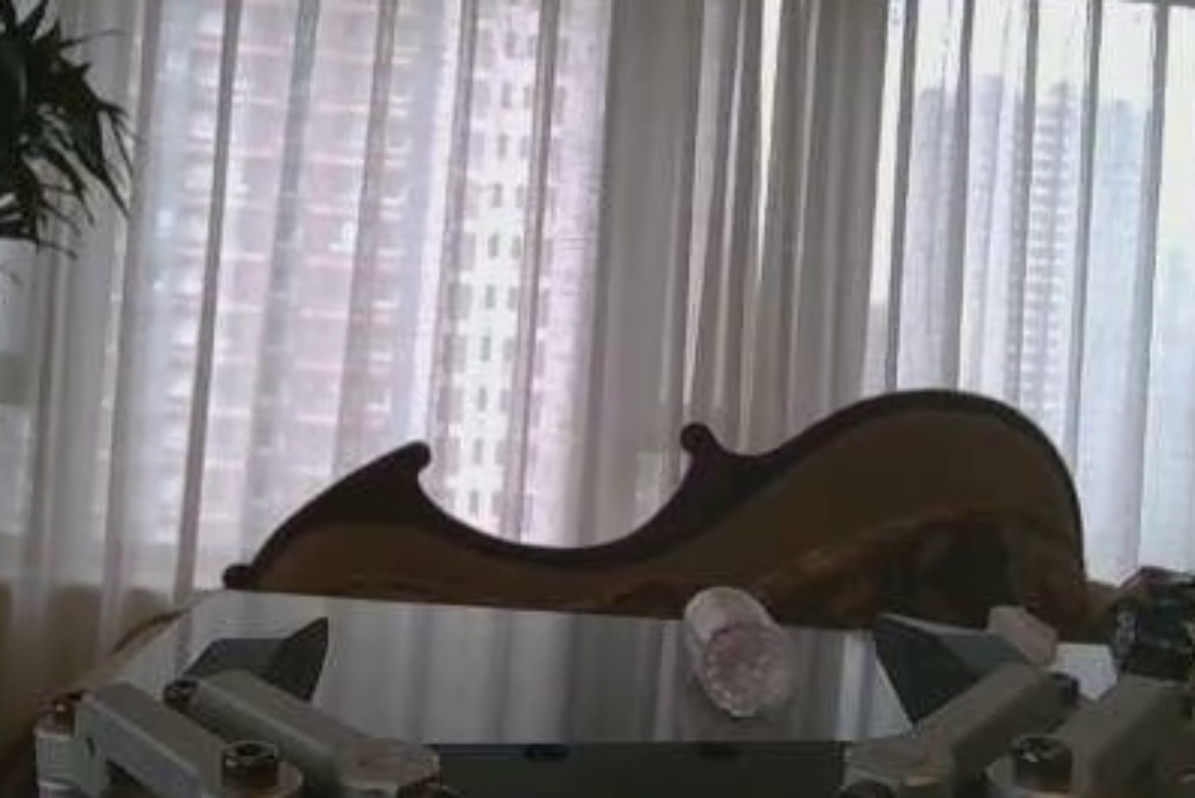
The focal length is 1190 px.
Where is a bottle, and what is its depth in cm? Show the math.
Location: (735, 645)
Edges: (693, 671), (782, 627)
Span in pixels = √((782 - 693)² + (671 - 627)²) = 99 px
Physical span ≈ 6.6 cm
Distance = focal length × physical span / span in pixels = 1190 × 6.6 / 99 = 79.3 cm
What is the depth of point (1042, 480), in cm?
233.3
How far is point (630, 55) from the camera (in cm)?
294.3
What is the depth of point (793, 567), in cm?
215.9
